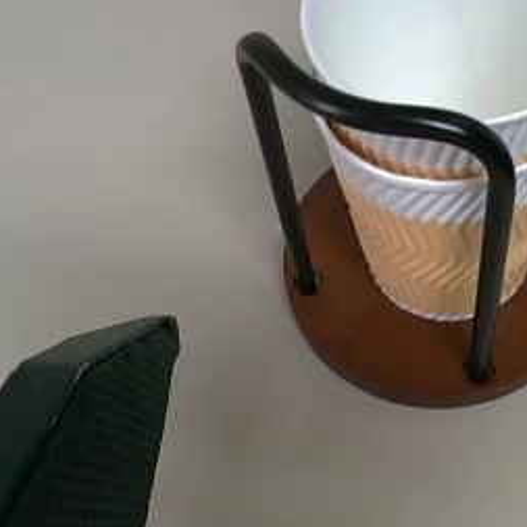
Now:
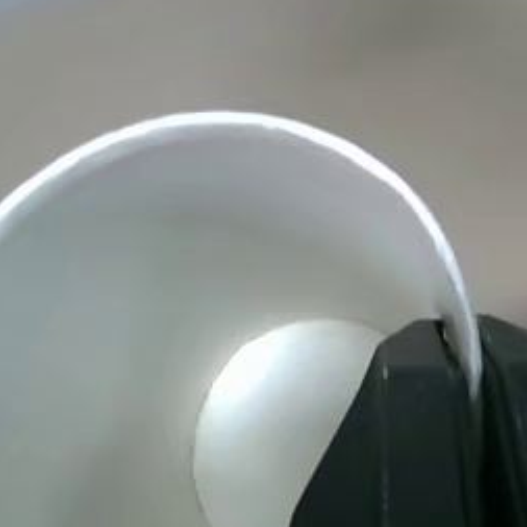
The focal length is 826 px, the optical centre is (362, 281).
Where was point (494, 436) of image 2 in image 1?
on the gripper
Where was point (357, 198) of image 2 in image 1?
moved
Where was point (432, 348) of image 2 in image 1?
on the gripper
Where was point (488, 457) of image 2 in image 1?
on the gripper
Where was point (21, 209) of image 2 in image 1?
moved
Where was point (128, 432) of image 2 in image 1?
out of view
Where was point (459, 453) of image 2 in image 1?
on the gripper
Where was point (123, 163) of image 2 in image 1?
moved
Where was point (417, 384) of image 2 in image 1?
on the gripper
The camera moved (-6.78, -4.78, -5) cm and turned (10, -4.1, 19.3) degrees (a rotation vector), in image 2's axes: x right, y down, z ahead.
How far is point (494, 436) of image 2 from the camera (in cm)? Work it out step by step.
Match in image 1: it moves with the camera, so can't triangulate
Depth: about 7.2 cm
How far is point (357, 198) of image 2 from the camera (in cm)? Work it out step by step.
Match in image 1: it moved, so can't triangulate
Depth: about 8.9 cm
